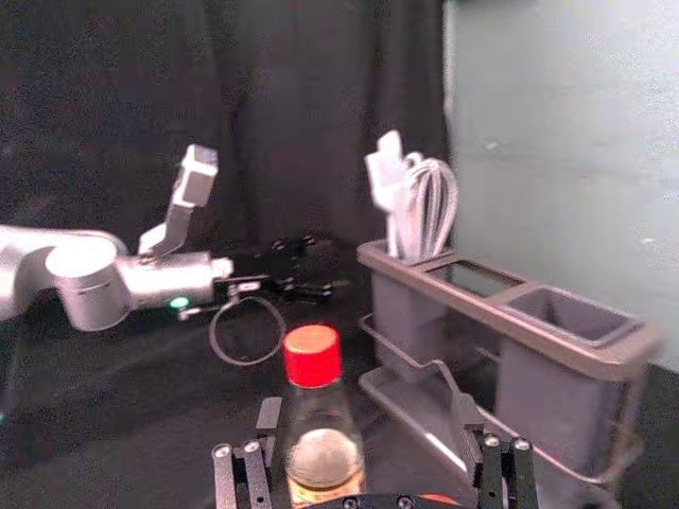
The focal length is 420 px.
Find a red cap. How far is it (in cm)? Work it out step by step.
Pixel: (312, 354)
Edge pixels: (310, 326), (315, 387)
Span in pixels = √((315 − 310)² + (387 − 326)²) = 61 px
Actual span ≈ 3.3 cm
Distance from the camera = focal length × actual span / span in pixels = 420 × 3.3 / 61 = 22.7 cm
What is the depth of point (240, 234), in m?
0.920
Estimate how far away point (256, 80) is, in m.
0.840
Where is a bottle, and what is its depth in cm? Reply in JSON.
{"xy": [324, 445], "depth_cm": 21.8}
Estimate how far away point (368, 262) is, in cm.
38.2
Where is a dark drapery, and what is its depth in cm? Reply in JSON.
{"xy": [293, 85], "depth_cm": 86.9}
